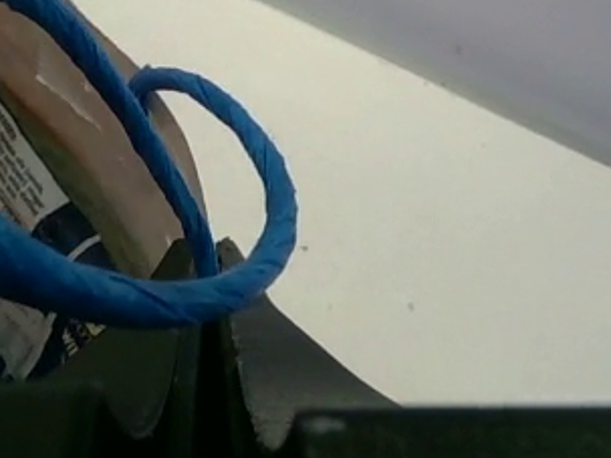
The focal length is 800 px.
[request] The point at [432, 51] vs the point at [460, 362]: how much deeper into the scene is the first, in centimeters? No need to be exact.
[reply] 13 cm
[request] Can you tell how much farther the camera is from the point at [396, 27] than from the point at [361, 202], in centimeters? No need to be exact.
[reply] 9 cm
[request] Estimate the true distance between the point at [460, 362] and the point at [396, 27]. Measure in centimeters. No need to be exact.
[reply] 27 cm
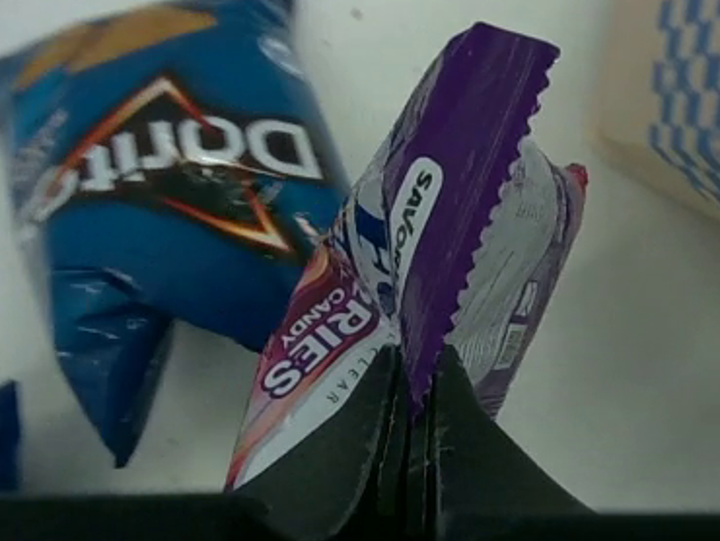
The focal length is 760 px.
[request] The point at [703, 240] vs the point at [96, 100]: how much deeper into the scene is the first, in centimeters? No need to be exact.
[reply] 6 cm
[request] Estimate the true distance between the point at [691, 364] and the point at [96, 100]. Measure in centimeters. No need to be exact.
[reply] 28 cm
